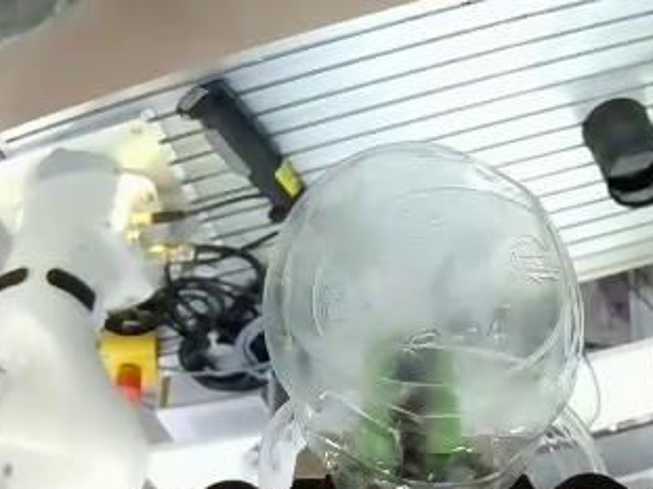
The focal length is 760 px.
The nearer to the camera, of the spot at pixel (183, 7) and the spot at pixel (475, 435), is the spot at pixel (475, 435).
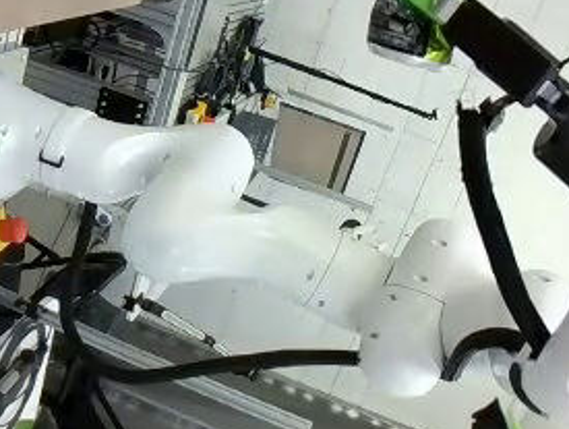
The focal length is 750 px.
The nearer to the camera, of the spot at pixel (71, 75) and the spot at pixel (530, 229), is the spot at pixel (71, 75).
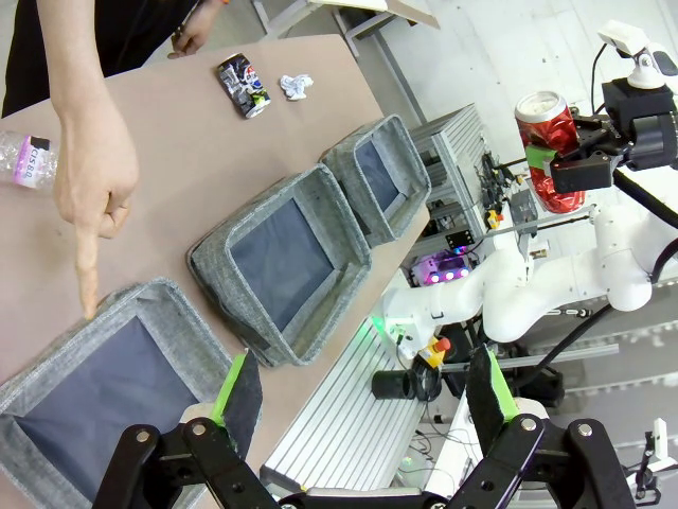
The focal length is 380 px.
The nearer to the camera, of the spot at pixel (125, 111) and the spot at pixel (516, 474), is the spot at pixel (516, 474).
